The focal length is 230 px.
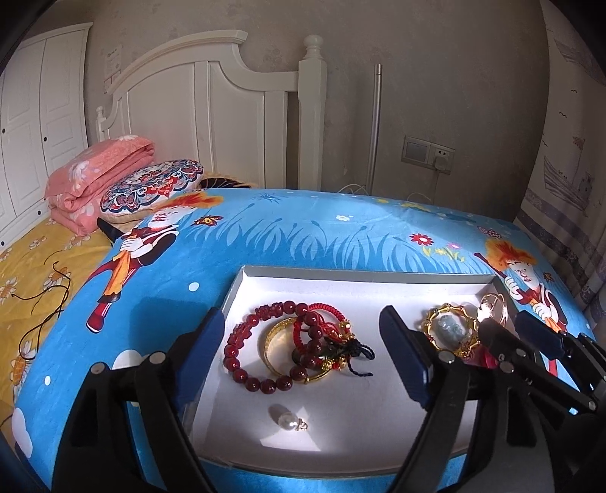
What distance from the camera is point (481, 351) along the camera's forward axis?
0.487 feet

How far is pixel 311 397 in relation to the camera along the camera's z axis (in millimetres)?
147

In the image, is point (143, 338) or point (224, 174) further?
point (224, 174)

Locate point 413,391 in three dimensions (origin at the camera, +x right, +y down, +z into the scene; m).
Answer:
(0.041, 0.052, 0.067)

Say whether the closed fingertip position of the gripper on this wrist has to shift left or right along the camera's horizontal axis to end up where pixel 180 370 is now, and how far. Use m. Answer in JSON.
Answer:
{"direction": "left", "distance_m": 0.040}

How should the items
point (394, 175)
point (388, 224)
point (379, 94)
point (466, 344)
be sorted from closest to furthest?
point (466, 344)
point (388, 224)
point (379, 94)
point (394, 175)

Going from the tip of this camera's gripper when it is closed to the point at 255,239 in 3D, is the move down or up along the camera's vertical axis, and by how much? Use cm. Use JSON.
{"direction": "up", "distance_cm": 4.9}

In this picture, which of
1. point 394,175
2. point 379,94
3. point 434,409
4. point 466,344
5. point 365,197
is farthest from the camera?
point 394,175

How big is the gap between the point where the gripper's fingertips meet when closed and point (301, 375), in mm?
56

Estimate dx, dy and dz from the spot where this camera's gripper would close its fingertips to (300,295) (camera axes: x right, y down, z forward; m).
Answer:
(-0.002, 0.008, 0.088)

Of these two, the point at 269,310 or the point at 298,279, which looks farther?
the point at 298,279

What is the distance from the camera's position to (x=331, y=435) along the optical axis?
0.124 metres

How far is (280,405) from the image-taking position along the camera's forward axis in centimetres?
14.2

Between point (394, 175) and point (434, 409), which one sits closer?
point (434, 409)

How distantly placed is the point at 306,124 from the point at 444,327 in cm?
67.6

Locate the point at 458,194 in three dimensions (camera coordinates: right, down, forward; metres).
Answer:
(0.541, -0.190, 0.660)

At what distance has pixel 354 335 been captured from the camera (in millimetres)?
188

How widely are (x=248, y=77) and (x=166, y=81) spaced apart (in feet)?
1.493

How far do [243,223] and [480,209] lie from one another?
0.794 meters

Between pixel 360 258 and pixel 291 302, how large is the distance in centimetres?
12.9

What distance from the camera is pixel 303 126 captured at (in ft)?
2.179

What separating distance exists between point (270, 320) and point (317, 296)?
0.165 ft

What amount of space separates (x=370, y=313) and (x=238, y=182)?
0.722 metres

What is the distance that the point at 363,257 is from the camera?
0.289m

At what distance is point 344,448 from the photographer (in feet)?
0.376

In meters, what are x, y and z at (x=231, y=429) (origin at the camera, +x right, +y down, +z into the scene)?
(-0.050, 0.127, 0.123)

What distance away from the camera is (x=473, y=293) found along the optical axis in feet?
0.722
